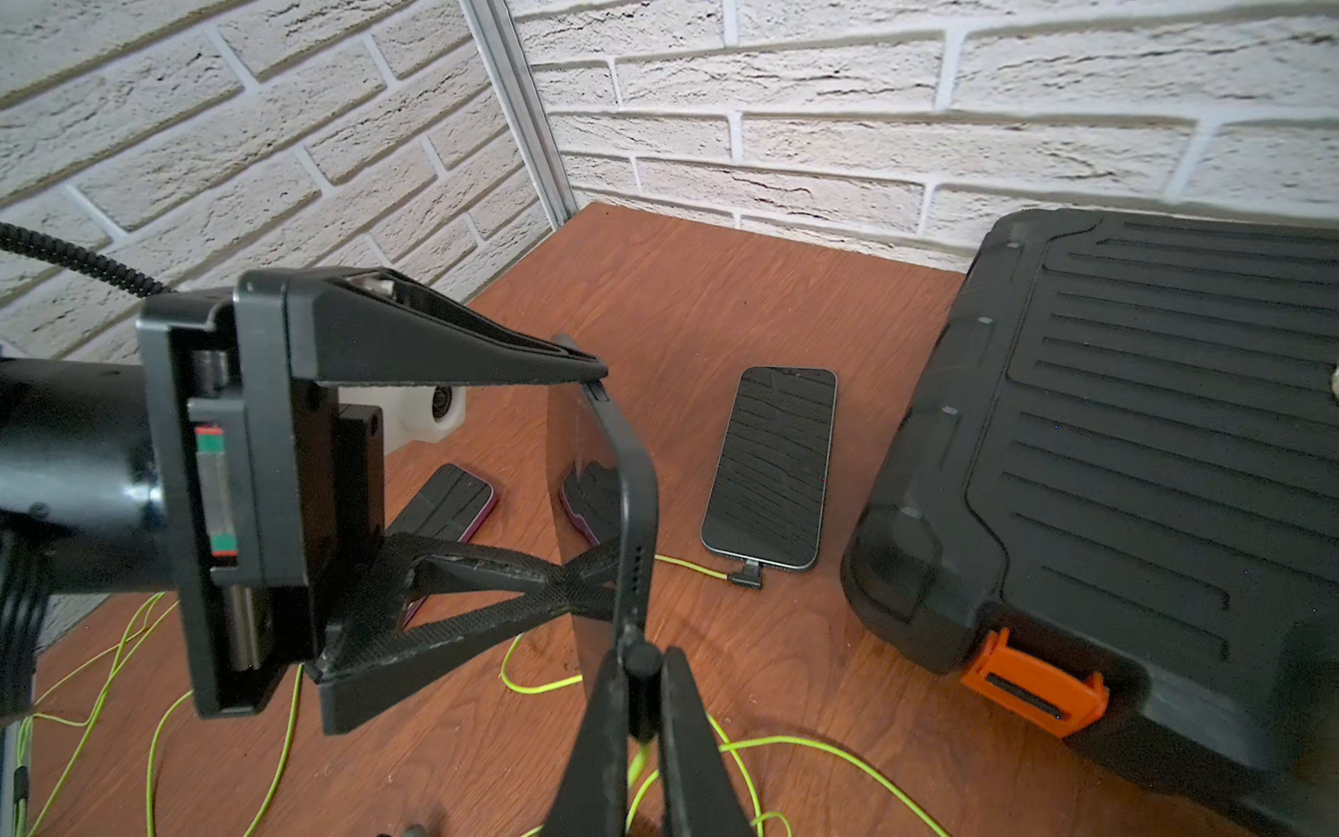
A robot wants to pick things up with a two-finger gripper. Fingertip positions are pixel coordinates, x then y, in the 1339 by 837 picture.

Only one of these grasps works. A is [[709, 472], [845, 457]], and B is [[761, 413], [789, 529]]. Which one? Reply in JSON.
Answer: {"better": "A", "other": "too_narrow"}

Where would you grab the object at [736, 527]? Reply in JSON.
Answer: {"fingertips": [[709, 458], [846, 475]]}

